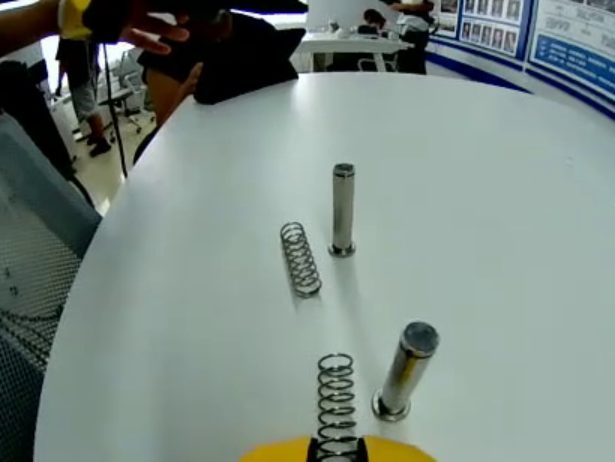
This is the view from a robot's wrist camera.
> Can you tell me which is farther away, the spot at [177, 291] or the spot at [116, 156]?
the spot at [116, 156]
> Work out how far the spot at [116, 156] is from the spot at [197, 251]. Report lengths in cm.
306.8 cm
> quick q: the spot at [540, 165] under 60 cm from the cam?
yes
